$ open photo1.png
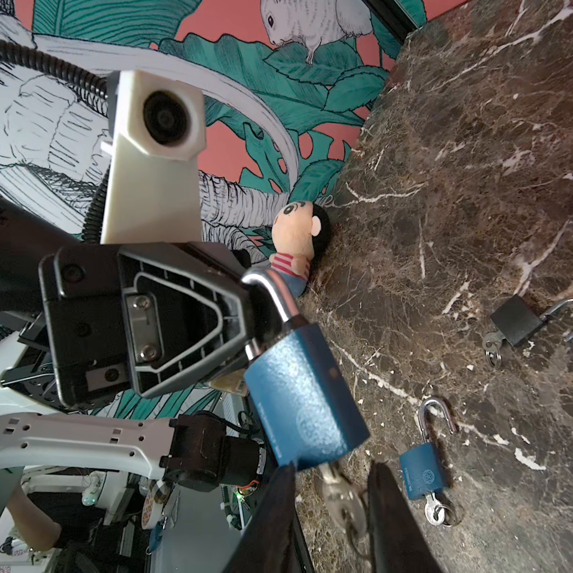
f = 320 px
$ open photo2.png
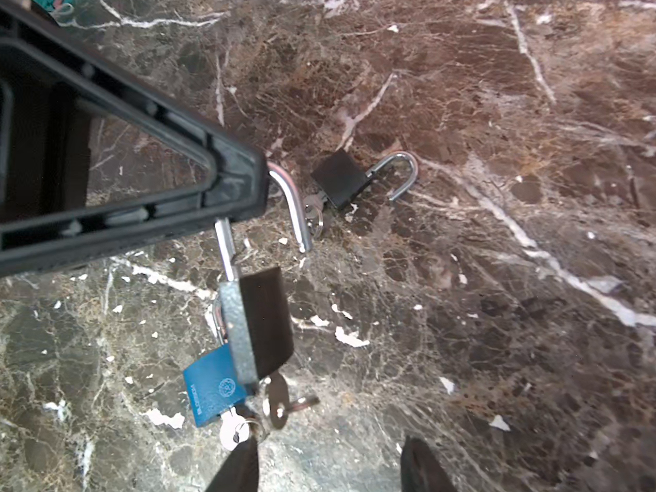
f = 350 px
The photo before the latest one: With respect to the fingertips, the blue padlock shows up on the right side of the frame.
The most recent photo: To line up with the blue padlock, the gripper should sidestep left.
